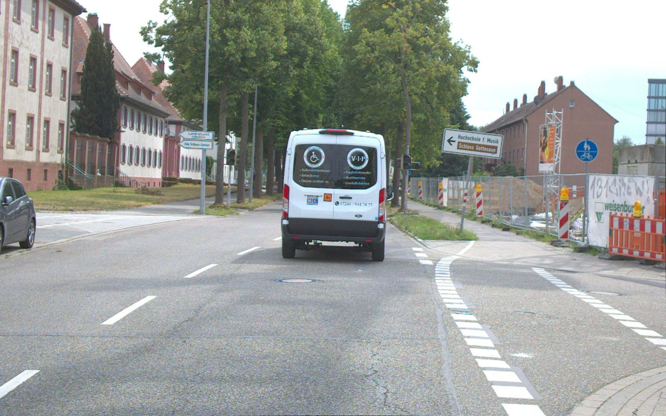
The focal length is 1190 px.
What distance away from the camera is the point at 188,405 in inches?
313

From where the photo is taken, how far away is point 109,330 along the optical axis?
11.9 m

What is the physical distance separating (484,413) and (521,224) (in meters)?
36.5

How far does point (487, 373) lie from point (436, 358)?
0.75 meters

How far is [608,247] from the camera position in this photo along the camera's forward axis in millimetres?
29410

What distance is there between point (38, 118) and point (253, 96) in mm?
12209

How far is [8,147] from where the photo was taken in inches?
2390

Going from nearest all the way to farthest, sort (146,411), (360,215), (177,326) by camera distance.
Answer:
(146,411)
(177,326)
(360,215)

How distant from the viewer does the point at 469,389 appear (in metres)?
8.70

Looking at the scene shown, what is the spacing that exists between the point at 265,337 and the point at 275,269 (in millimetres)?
8514

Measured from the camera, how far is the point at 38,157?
66.5 metres

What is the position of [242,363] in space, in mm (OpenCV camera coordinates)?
(-714, 1288, 9631)

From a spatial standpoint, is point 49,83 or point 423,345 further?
point 49,83

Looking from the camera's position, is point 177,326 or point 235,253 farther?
point 235,253

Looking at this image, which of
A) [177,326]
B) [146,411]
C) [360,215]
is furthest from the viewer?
[360,215]

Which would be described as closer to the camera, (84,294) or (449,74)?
(84,294)

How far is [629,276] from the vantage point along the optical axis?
23.4m

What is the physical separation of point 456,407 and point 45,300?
7715mm

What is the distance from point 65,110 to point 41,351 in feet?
210

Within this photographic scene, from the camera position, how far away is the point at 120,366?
951 cm

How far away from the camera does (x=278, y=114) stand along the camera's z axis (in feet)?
252

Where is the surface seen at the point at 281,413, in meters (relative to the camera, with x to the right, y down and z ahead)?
(-0.32, 1.36, 7.75)

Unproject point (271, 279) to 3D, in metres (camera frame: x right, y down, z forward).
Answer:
(-0.90, 1.14, 18.00)
